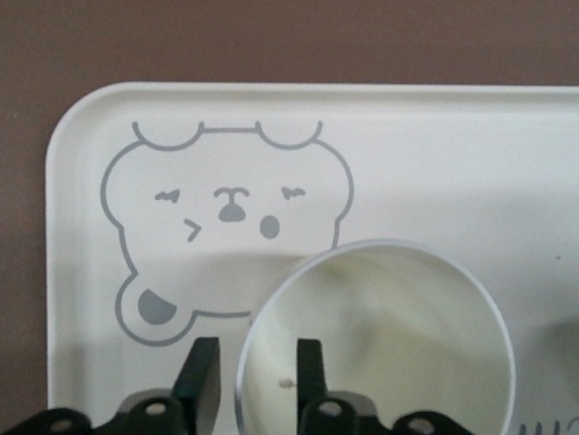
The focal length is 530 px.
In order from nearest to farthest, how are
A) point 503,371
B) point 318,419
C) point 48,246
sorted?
point 318,419 → point 503,371 → point 48,246

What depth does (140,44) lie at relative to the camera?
215 millimetres

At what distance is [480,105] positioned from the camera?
0.764 feet

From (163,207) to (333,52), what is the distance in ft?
0.32

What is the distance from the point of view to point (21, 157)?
0.683 feet

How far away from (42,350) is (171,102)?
11.0 centimetres

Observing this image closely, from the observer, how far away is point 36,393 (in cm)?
20.8

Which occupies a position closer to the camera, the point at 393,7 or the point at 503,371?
the point at 503,371

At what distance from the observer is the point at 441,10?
23.4cm

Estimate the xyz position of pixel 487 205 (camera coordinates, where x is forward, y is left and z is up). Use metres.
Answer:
(0.234, -0.088, 0.005)

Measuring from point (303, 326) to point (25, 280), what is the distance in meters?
0.11

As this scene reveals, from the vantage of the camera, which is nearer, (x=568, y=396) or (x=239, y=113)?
(x=239, y=113)

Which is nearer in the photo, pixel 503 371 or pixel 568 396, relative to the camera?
pixel 503 371

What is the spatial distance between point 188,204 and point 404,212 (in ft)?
0.30

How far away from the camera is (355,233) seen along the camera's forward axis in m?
0.23

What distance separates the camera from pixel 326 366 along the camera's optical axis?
0.22 meters

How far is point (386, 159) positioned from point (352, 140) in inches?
0.67

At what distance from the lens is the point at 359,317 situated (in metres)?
0.22

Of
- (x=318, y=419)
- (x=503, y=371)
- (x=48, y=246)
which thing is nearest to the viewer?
(x=318, y=419)

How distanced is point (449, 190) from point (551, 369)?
92 millimetres

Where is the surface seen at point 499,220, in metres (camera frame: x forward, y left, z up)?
(0.234, -0.094, -0.001)

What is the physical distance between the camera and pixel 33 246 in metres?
0.21

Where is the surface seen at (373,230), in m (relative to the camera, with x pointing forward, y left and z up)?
(0.226, -0.036, -0.005)
